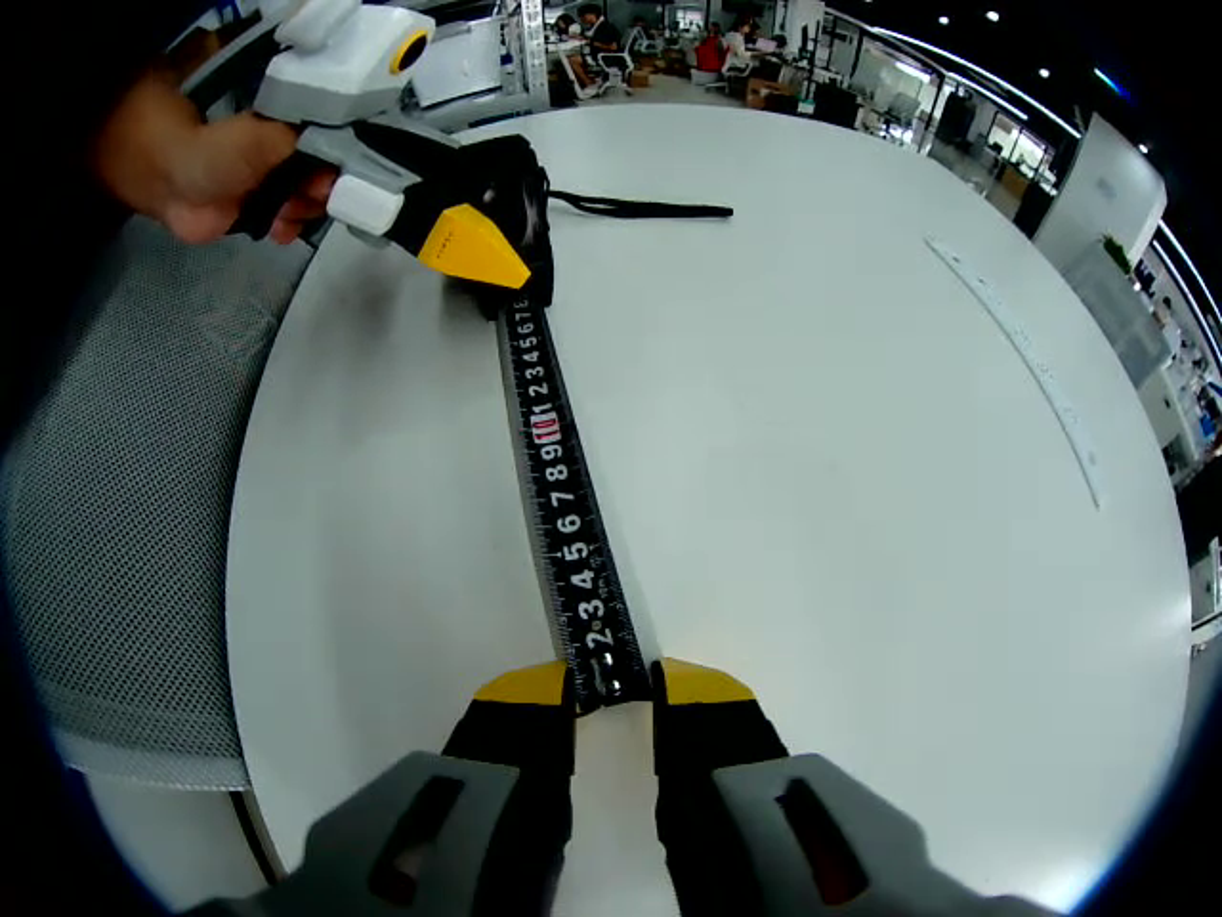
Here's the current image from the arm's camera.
[request] the black tape measure, width
Give it in cm.
[reply] 2.4 cm
